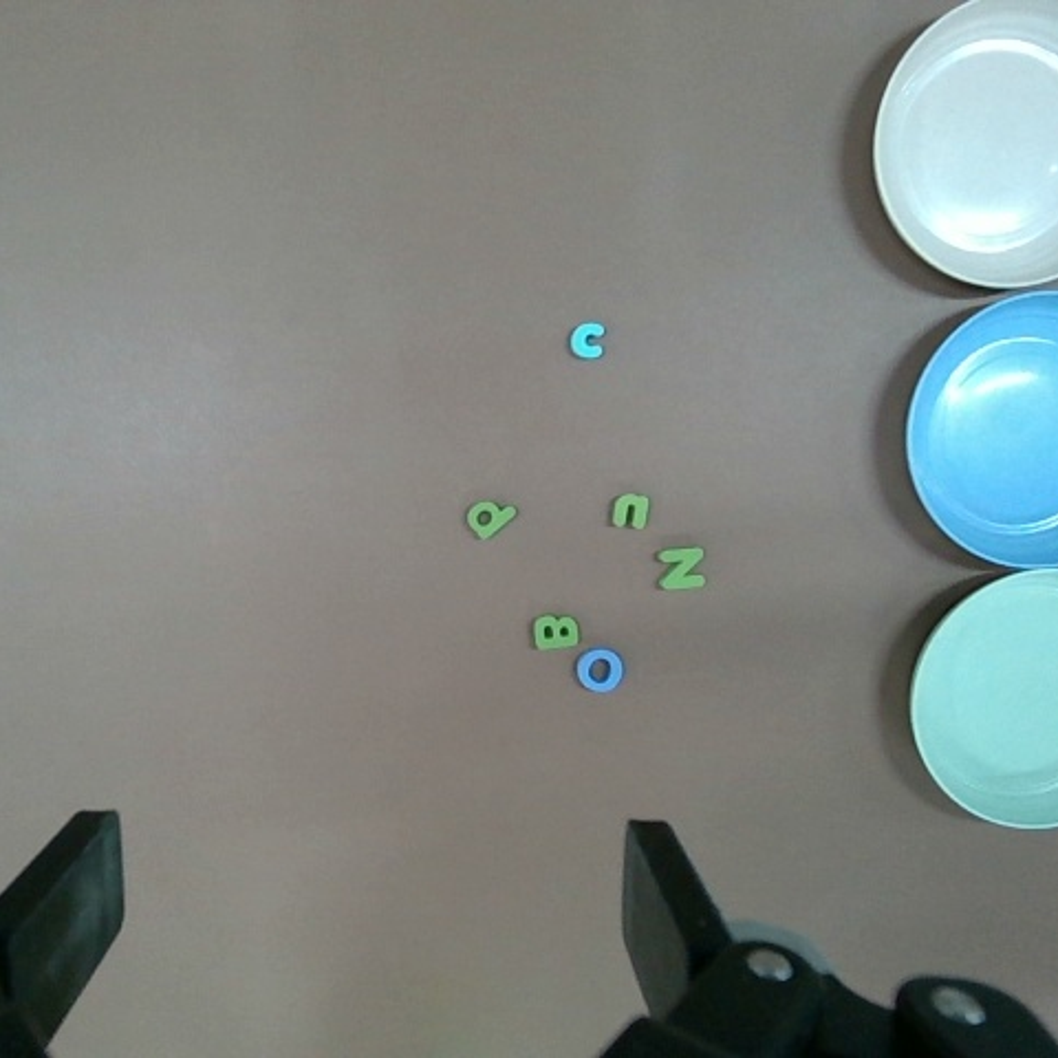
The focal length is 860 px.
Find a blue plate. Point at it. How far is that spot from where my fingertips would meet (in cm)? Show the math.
Where the fingertips would meet: pixel (374, 861), depth: about 16.4 cm
Blue plate: pixel (1017, 428), depth: about 62.1 cm
Forward = object depth - fingertip depth = 62.1 - 16.4 = 45.7 cm
Right of the fingertips: about 44.2 cm
Down from the fingertips: about -14.3 cm
Straight-line distance = sqrt(forward^2 + right^2 + down^2) = sqrt(45.7^2 + 44.2^2 + (-14.3)^2) = 65.2 cm
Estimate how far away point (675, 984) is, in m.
0.117
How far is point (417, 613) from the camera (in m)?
0.636
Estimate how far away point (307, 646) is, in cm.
63.7
